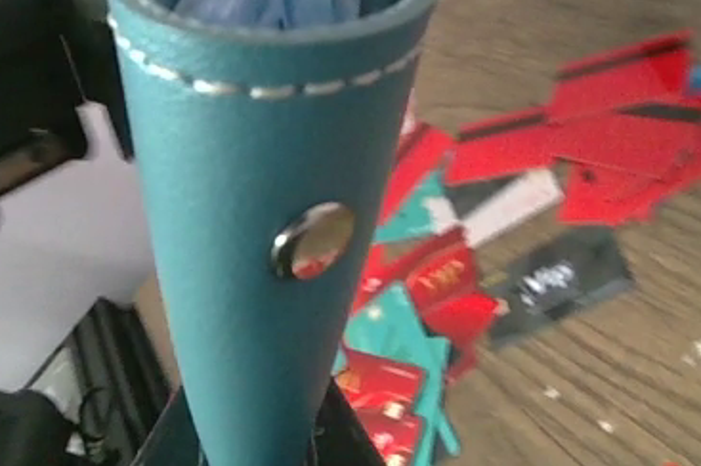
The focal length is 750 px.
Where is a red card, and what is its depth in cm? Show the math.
Location: (638, 73)
Endpoints: (556, 89), (691, 63)
Size in pixels = √((691 − 556)² + (89 − 63)²) = 137 px
True size ≈ 8.2 cm
Depth = focal length × true size / size in pixels = 750 × 8.2 / 137 = 44.9 cm
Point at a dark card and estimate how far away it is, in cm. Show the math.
Location: (575, 272)
Endpoints: (502, 304), (620, 250)
Size in pixels = √((620 − 502)² + (304 − 250)²) = 130 px
True size ≈ 7.1 cm
Depth = focal length × true size / size in pixels = 750 × 7.1 / 130 = 41.0 cm
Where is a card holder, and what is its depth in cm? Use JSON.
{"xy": [266, 128], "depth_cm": 4.6}
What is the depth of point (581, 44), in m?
0.511
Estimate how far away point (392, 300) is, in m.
0.493
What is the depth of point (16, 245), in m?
0.793
